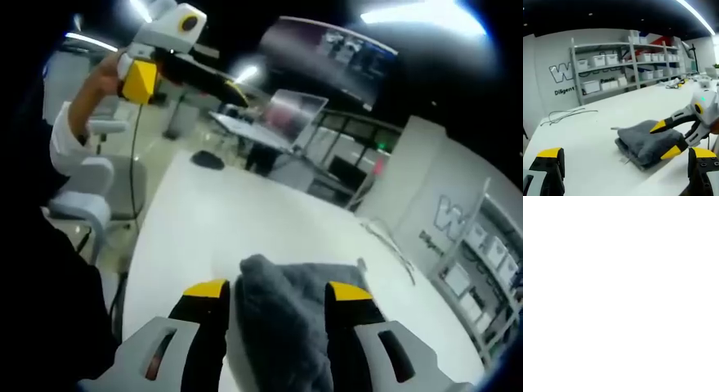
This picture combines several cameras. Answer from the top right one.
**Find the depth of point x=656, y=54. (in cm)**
382.5 centimeters.

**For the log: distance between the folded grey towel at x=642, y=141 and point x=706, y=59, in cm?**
676.4 centimeters.

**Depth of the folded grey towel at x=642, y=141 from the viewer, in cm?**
30.4 centimeters.

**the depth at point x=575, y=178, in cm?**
23.9 centimeters.

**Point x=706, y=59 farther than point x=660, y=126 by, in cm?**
427.8 centimeters.

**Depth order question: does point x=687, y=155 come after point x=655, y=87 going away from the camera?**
No.

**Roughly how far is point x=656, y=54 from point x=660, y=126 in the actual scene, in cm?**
415.1 centimeters.

